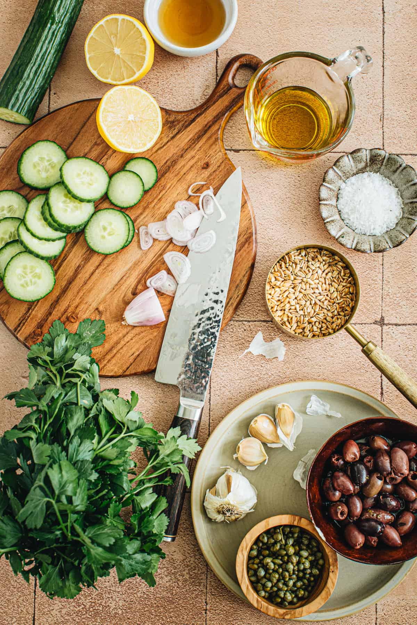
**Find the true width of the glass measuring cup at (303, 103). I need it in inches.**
The real width of the glass measuring cup at (303, 103) is roughly 3.8 inches.

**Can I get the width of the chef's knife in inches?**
The width of the chef's knife is 1.7 inches.

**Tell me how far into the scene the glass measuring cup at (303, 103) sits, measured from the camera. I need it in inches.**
Relative to the camera, the glass measuring cup at (303, 103) sits at a depth of 21.3 inches.

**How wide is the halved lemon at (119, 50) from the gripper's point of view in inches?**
From the image, the width of the halved lemon at (119, 50) is estimated at 2.4 inches.

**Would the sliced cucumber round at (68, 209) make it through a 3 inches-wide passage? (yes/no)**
Yes

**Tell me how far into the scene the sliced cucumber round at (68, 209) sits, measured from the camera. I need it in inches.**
The distance from the camera to the sliced cucumber round at (68, 209) is 20.0 inches.

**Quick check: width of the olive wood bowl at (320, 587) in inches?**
The real width of the olive wood bowl at (320, 587) is roughly 3.3 inches.

